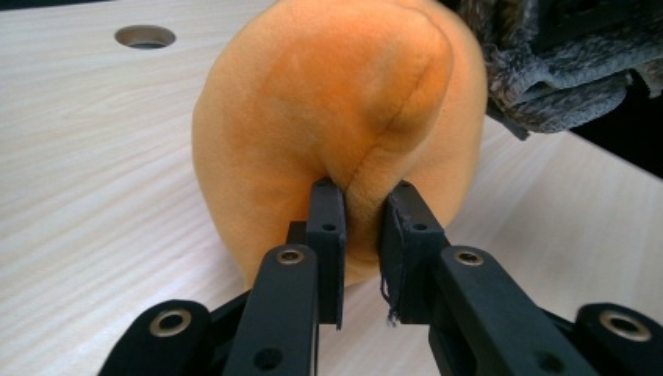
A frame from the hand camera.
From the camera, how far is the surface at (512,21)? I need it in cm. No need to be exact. About 13 cm.
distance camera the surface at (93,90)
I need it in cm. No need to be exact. About 24 cm.
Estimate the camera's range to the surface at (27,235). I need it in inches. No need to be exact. About 6 in.
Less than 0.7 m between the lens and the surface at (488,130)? Yes.
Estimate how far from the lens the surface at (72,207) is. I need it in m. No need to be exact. About 0.17 m.
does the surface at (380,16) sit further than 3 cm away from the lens Yes.
